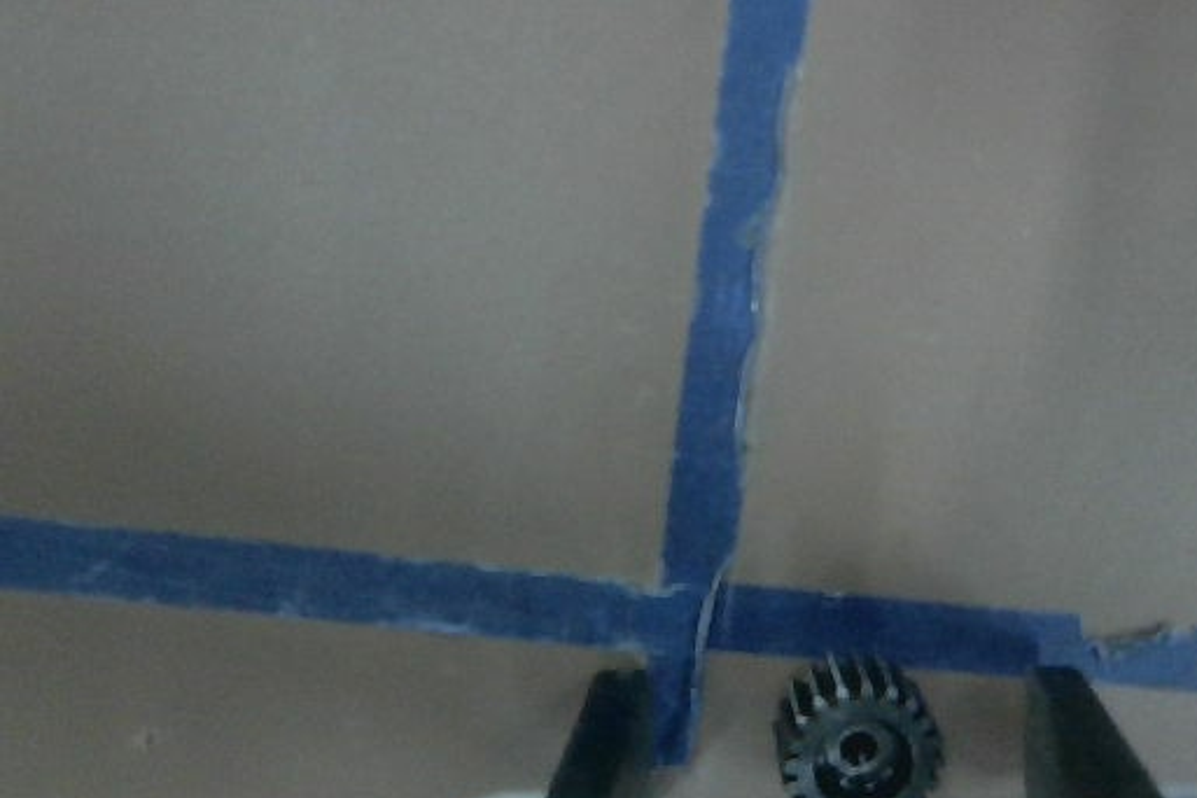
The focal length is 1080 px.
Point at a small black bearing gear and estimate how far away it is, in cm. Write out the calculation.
Pixel: (857, 731)
Opposite edges: (782, 780), (924, 709)
Span in pixels = sqrt((924 - 782)^2 + (780 - 709)^2) = 159 px
Real span ≈ 2.1 cm
Distance = focal length * real span / span in pixels = 1080 * 2.1 / 159 = 14.3 cm
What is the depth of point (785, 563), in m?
0.149
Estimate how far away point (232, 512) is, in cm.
14.2
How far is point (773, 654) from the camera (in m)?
0.151
